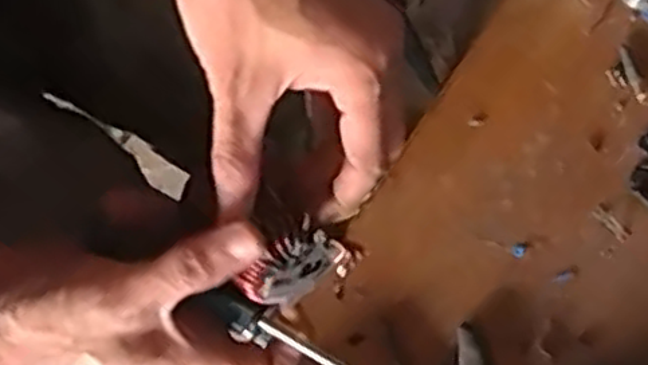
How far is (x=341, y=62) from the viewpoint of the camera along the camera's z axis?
1.075ft

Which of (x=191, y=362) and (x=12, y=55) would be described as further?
(x=12, y=55)

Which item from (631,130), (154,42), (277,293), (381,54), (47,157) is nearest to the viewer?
(381,54)

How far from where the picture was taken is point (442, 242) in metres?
0.541

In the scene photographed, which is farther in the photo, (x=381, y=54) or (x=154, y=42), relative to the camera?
(x=154, y=42)

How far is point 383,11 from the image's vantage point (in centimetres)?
34.1

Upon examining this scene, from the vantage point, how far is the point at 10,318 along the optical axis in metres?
0.362

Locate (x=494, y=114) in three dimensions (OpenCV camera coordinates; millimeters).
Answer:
(117, -47, 564)

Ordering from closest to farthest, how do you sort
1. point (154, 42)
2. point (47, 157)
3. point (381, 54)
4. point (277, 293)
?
1. point (381, 54)
2. point (277, 293)
3. point (47, 157)
4. point (154, 42)

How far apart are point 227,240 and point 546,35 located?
13.00 inches

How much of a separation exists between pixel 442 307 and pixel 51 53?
29.6 centimetres

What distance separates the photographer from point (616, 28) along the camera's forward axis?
0.563 meters

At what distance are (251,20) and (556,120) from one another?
11.45 inches

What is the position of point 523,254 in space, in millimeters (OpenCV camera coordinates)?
(130, 47, 528)

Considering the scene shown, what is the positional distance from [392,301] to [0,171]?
0.256 m

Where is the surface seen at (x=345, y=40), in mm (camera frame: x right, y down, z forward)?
(9, -54, 326)

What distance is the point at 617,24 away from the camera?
1.847ft

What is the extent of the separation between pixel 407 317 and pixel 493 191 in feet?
0.328

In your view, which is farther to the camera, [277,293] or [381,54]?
[277,293]

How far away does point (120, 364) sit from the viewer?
37.2 centimetres

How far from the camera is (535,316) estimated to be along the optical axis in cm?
51.6

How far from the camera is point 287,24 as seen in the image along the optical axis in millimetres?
326

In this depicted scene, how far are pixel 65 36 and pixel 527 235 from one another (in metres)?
0.322
